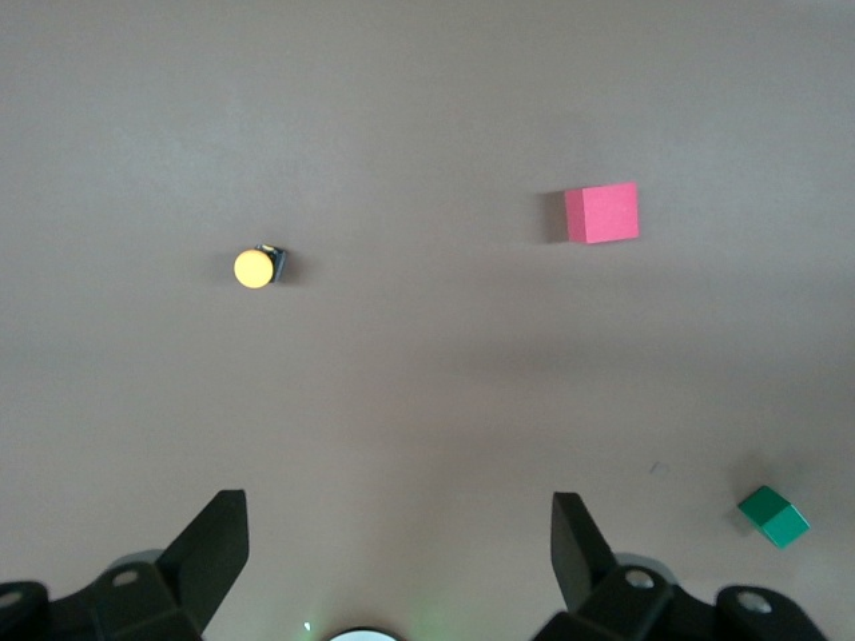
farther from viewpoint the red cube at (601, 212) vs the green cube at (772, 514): The green cube
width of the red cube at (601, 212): 3.0 inches
